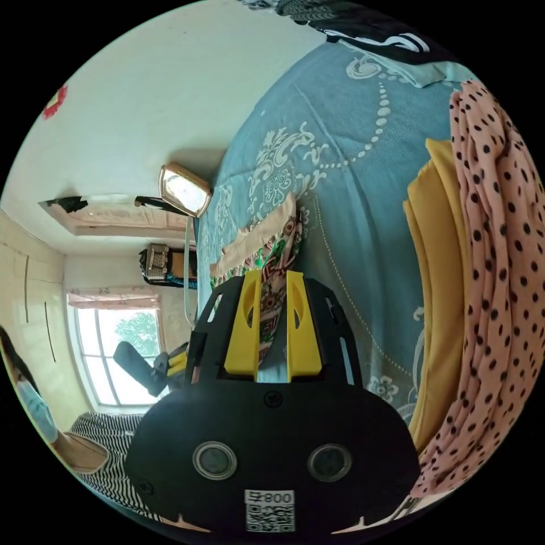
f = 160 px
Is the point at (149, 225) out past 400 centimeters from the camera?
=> nope
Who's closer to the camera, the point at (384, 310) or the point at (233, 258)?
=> point at (384, 310)
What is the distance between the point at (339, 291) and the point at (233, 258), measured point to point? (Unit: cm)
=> 42.1
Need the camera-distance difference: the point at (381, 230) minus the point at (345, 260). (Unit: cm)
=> -4.5
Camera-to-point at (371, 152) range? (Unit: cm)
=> 16.0
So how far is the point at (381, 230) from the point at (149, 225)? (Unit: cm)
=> 258.3
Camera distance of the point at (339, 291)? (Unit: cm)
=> 21.7
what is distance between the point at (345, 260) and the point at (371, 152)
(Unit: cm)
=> 16.8
